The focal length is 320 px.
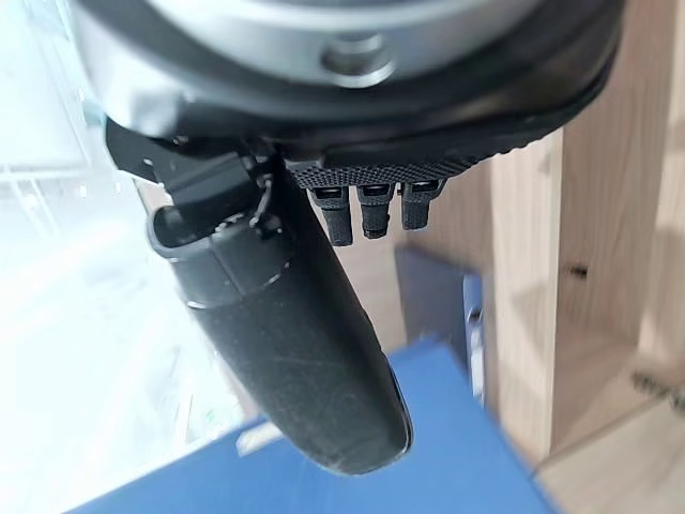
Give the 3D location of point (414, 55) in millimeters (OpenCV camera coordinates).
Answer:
(10, -29, 44)

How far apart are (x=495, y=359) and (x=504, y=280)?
14.8 cm

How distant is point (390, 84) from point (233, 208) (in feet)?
0.108

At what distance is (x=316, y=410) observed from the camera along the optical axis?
0.071 meters

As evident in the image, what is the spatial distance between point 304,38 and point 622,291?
2.653 ft

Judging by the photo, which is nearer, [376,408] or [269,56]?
[269,56]

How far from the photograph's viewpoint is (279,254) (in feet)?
0.194

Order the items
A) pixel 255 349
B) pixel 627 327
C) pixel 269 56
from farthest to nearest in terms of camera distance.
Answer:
1. pixel 627 327
2. pixel 255 349
3. pixel 269 56

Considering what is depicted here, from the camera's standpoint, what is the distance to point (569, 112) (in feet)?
0.195

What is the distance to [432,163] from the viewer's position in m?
0.069

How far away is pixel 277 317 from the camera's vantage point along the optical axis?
0.061 m

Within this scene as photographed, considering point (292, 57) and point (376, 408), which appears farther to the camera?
point (376, 408)

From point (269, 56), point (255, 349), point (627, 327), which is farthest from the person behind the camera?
point (627, 327)

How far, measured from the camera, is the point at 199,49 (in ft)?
0.138

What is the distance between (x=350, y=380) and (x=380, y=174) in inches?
1.85

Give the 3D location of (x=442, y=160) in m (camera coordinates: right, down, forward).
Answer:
(0.021, -0.023, 0.068)

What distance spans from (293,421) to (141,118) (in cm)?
6.5

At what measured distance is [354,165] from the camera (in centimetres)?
6.7

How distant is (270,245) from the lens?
58 millimetres

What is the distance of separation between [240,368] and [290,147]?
0.045 meters

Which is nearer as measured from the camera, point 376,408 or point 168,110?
point 168,110

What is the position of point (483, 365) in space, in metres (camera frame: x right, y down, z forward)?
(0.233, 0.162, 0.531)

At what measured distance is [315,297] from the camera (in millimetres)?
64
